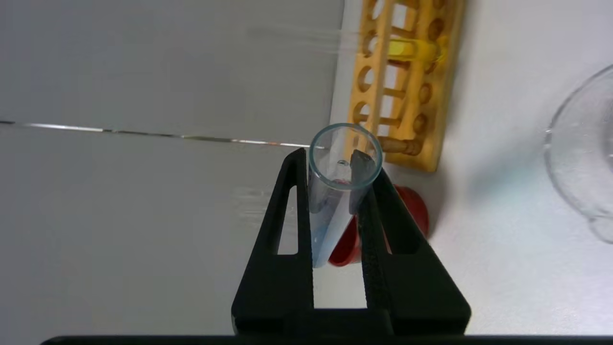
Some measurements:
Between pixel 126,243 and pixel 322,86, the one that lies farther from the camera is pixel 322,86.
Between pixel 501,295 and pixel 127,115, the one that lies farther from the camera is pixel 127,115.
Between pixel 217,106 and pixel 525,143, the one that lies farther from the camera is pixel 217,106.
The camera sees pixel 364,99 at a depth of twenty-six centimetres.
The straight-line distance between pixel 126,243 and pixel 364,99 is thirty-five centimetres.
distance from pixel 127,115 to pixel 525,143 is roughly forty-one centimetres
